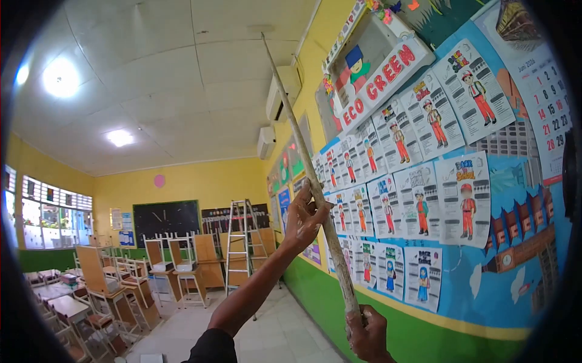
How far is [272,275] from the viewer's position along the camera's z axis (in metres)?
0.32

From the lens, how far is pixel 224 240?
4.59m

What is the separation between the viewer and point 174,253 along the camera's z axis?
125.28 inches

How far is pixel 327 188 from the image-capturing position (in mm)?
1378

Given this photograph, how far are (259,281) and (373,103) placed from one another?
2.628ft

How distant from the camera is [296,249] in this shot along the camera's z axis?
34.0 centimetres

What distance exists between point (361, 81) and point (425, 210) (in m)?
0.73

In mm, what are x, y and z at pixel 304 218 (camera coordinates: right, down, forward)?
(22, 83, 358)

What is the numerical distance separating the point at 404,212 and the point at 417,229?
0.10 m

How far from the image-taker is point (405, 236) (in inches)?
26.53

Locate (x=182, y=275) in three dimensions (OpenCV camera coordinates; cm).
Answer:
(-240.5, 218.3, 309.7)

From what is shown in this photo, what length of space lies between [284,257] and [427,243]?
60.7 centimetres

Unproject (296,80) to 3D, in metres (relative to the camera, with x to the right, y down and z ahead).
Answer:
(0.032, -0.999, 1.760)

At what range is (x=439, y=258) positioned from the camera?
1.597 feet

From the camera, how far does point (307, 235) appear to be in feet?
1.11

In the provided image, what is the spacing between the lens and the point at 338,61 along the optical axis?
1068 mm
